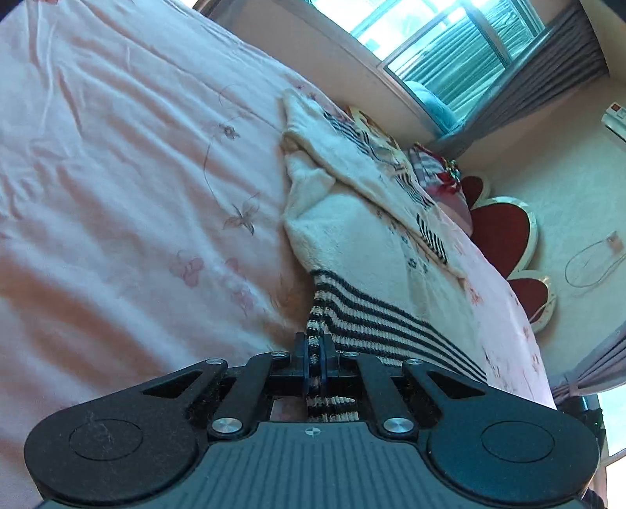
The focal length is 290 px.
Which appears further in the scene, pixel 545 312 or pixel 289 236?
pixel 545 312

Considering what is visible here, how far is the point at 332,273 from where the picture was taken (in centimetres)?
20.8

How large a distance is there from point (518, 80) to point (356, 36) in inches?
50.08

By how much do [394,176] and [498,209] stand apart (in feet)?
5.811

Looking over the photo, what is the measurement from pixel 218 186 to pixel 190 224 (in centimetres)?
4.4

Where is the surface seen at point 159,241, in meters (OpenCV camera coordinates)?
(-0.077, -0.015, 0.130)

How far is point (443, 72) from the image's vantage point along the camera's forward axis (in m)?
2.127

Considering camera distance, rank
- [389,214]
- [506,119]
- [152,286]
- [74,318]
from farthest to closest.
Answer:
[506,119]
[389,214]
[152,286]
[74,318]

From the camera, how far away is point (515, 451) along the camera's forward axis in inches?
1.73

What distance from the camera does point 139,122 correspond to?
0.157 meters

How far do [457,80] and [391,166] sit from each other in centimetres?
263.7

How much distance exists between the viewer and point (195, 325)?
123 millimetres

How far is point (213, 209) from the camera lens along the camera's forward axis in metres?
0.168

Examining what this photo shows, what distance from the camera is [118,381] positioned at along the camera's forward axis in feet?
0.283

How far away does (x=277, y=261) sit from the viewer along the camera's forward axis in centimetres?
18.4

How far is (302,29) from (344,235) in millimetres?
1879

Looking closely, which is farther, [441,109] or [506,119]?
[441,109]

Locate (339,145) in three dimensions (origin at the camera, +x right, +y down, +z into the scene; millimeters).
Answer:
(36, -172, 372)

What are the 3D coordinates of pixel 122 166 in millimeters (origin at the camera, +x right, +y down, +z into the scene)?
(-109, -60, 133)

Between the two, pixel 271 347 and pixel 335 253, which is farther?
pixel 335 253

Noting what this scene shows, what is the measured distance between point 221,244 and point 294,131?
0.616ft

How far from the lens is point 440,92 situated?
228.5 cm

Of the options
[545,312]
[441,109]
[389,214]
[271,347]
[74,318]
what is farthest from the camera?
[441,109]
